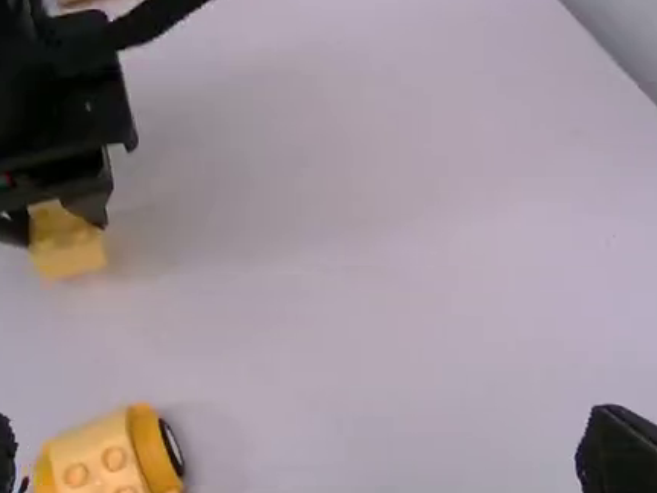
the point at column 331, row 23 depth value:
408 millimeters
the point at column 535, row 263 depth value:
335 millimeters
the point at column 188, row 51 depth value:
390 millimeters
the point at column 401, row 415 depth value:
294 millimeters
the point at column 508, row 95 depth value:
387 millimeters
